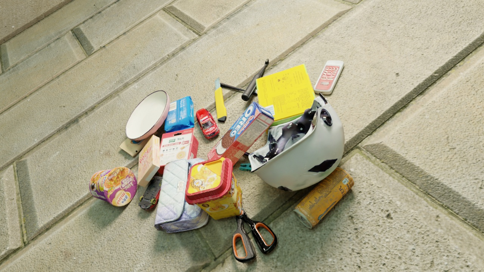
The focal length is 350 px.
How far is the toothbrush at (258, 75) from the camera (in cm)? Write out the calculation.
Opposite edges: (268, 60), (242, 99)
True size across the view ≈ 15.5 cm
Size in the image = √((268 - 242)² + (99 - 60)²) = 47 px
Depth = focal length · true size / size in the image = 350 · 15.5 / 47 = 115.4 cm
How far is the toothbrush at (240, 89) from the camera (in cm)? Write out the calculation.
Opposite edges: (220, 86), (256, 90)
True size across the view ≈ 11.9 cm
Size in the image = √((256 - 220)² + (90 - 86)²) = 36 px
Depth = focal length · true size / size in the image = 350 · 11.9 / 36 = 115.7 cm
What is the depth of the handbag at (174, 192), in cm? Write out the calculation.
Opposite edges: (182, 159), (182, 231)
True size across the view ≈ 19.0 cm
Size in the image = 231 - 159 = 72 px
Depth = focal length · true size / size in the image = 350 · 19.0 / 72 = 92.4 cm
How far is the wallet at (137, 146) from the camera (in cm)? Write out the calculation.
Opposite edges: (150, 136), (133, 157)
True size across the view ≈ 9.0 cm
Size in the image = √((150 - 133)² + (157 - 136)²) = 27 px
Depth = focal length · true size / size in the image = 350 · 9.0 / 27 = 116.7 cm
